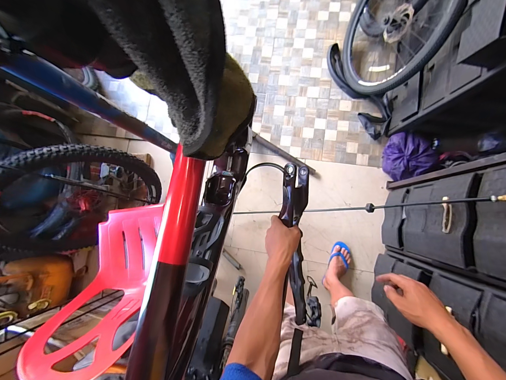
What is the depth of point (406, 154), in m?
1.140
